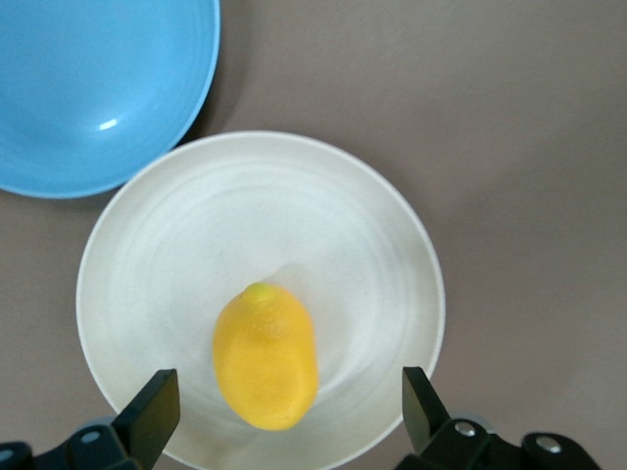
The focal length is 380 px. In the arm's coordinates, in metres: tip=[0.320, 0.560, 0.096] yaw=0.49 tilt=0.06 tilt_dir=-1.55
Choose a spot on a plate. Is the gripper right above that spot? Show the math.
Plate: at (238, 210)
Spot straight below the gripper: (296, 341)
Gap right in the image ~ -0.037 m
Gap up in the image ~ 0.064 m
Image right, in the arm's axes = (cos(yaw), sin(yaw)) = (cos(0.49), sin(0.49)) = (0.882, 0.471)
Image up, in the arm's axes = (-sin(yaw), cos(yaw)) = (-0.471, 0.882)
Move = gap right * image right + gap up * image up = -0.037 * (0.882, 0.471) + 0.064 * (-0.471, 0.882) = (-0.063, 0.039) m
Goal = tip + move = (0.320, 0.560) + (-0.063, 0.039) = (0.257, 0.599) m
Length of the move = sqrt((-0.063)**2 + 0.039**2) = 0.074 m
Lined up (within 0.02 m)? 0.074 >= 0.02, so no
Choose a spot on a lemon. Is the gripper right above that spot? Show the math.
Lemon: at (265, 345)
Spot straight below the gripper: (296, 341)
Gap right in the image ~ -0.015 m
Gap up in the image ~ 0.000 m
Image right, in the arm's axes = (cos(yaw), sin(yaw)) = (cos(0.49), sin(0.49)) = (0.882, 0.471)
Image up, in the arm's axes = (-sin(yaw), cos(yaw)) = (-0.471, 0.882)
Move = gap right * image right + gap up * image up = -0.015 * (0.882, 0.471) + 0.000 * (-0.471, 0.882) = (-0.013, -0.007) m
Goal = tip + move = (0.320, 0.560) + (-0.013, -0.007) = (0.307, 0.553) m
Length of the move = sqrt((-0.013)**2 + (-0.007)**2) = 0.015 m
Lined up (within 0.02 m)? 0.015 < 0.02, so yes
